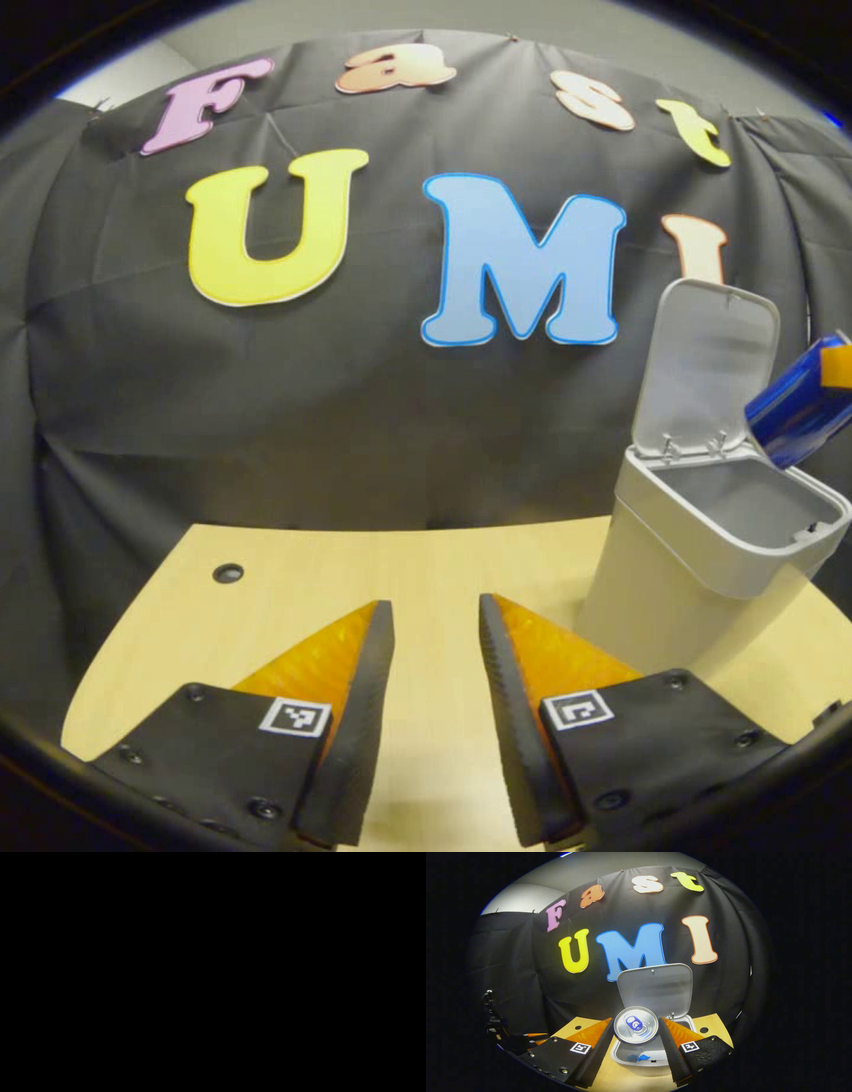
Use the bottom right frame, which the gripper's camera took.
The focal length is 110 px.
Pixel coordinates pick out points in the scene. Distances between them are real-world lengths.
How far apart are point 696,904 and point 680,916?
169 millimetres

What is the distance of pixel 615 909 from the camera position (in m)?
0.481

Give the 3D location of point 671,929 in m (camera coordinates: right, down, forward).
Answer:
(0.176, -0.262, 0.488)

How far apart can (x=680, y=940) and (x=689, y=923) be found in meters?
0.134

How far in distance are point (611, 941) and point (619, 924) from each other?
0.108 metres

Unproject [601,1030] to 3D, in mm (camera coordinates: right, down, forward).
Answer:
(-43, 74, 103)

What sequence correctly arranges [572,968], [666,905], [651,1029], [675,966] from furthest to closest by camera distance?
[572,968] → [666,905] → [675,966] → [651,1029]

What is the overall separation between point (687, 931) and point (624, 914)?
1.139 ft

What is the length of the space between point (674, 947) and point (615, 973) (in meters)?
0.341

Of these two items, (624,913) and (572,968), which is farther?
(572,968)

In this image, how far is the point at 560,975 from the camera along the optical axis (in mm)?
623

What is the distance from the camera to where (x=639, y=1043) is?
10.8cm

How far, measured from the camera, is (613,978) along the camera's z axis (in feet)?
1.874

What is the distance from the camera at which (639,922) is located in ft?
1.614

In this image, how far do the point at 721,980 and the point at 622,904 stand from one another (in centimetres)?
76.3

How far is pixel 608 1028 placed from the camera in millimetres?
114

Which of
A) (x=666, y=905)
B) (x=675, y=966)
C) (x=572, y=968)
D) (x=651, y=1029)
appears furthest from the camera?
(x=572, y=968)

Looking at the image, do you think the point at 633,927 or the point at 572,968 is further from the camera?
the point at 572,968

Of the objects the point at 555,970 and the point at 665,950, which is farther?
the point at 555,970

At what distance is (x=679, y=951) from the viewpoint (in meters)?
0.510

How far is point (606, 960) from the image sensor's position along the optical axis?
0.550 metres

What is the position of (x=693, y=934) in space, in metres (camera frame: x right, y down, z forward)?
(0.298, -0.247, 0.477)

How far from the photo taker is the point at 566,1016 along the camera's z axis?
2.399 ft
